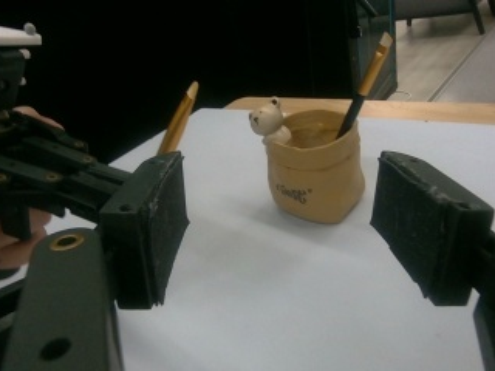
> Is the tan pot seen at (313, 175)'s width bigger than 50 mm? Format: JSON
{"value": true}
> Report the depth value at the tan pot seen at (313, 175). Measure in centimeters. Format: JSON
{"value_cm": 26.0}
